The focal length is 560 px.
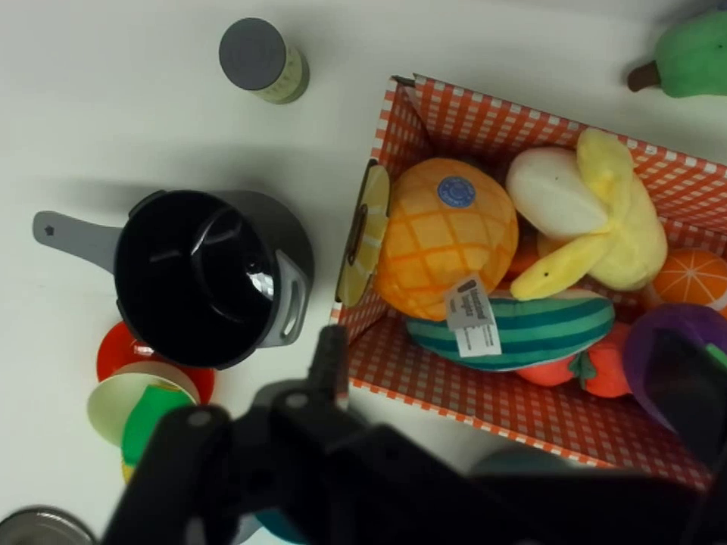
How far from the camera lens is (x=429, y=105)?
0.313 m

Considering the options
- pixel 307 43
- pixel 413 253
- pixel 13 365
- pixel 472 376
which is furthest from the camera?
pixel 13 365

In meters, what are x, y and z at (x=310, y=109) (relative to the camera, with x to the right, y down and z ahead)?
(-0.038, -0.118, 0.405)

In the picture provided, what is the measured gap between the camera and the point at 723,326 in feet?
0.949

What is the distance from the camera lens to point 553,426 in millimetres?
337

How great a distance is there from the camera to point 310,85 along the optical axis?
15.86 inches

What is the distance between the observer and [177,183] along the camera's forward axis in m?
0.428

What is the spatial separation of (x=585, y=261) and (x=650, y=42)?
17.8cm

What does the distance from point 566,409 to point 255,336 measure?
0.693 feet

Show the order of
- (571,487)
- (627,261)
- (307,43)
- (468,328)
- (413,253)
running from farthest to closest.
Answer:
1. (307,43)
2. (627,261)
3. (413,253)
4. (468,328)
5. (571,487)

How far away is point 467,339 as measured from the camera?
0.821ft

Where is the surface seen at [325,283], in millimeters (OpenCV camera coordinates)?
(-29, 8, 422)

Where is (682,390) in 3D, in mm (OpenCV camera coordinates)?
(79, 30, 135)

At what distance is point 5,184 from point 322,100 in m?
0.262

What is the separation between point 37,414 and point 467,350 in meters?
0.401

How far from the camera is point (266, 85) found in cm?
34.7

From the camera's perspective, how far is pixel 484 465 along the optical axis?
43.2 centimetres

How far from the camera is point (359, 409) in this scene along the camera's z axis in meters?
0.442

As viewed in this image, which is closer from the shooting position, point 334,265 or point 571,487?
point 571,487

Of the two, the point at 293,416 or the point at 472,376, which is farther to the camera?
the point at 472,376

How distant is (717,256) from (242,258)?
32.6cm

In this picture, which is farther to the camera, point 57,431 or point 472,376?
point 57,431

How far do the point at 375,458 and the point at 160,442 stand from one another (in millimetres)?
41
